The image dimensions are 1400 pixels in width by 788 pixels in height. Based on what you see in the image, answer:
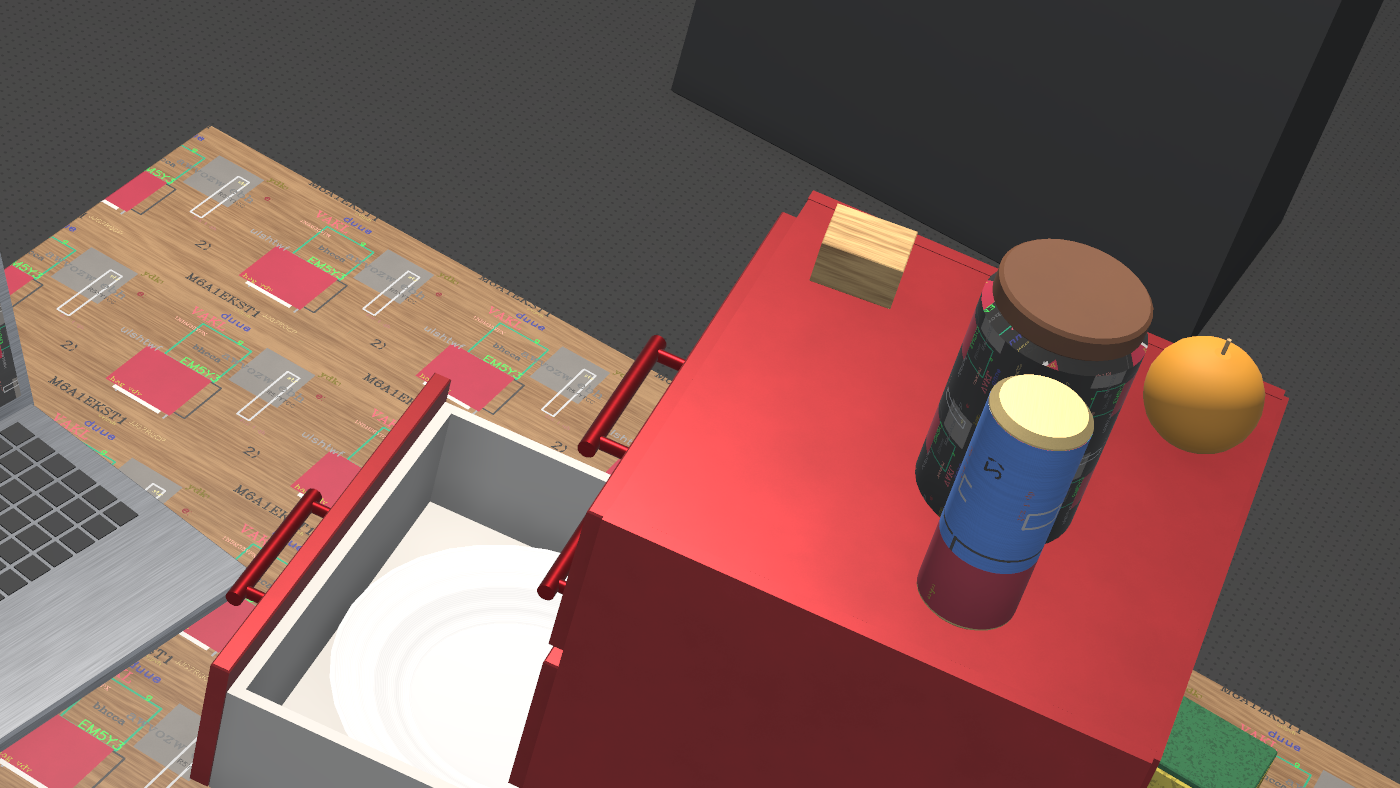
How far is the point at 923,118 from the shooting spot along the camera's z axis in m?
3.42

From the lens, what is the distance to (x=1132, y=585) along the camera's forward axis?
154.1cm

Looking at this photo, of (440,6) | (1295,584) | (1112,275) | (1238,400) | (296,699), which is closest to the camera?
(1112,275)

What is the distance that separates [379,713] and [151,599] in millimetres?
167

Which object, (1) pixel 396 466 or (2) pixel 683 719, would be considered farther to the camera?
(1) pixel 396 466

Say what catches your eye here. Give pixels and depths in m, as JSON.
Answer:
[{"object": "can", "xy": [1004, 501], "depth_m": 1.424}]

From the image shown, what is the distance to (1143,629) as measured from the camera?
151.7 cm

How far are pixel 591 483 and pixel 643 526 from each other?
0.41 meters

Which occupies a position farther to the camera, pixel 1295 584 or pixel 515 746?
pixel 1295 584

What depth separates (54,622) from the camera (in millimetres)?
1800

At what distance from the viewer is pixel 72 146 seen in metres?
3.23

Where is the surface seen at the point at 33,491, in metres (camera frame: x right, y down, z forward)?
(-0.426, 0.062, 1.879)

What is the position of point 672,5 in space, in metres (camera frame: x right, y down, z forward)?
(-0.035, -0.493, 3.726)

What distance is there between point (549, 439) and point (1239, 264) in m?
1.62

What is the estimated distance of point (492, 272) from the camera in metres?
3.24

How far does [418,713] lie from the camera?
180.8 cm

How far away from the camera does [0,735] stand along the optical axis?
5.658ft

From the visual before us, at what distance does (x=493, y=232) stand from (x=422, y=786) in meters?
1.68
